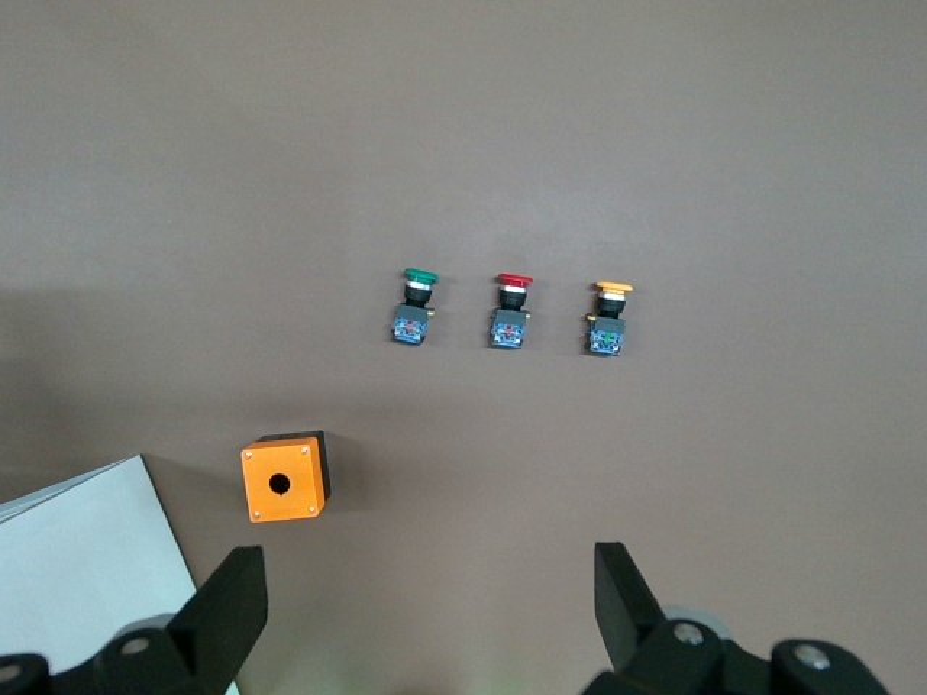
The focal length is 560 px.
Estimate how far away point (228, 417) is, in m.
0.634
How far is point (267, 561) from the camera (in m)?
0.651
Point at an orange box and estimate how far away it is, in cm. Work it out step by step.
Location: (284, 466)
Edges: (280, 434), (291, 519)
Apparent size = sqrt((291 - 280)^2 + (519 - 434)^2) = 86 px
Actual size ≈ 8.9 cm
Distance from the camera = focal length * actual size / apparent size = 560 * 8.9 / 86 = 58.0 cm
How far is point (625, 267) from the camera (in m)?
0.625
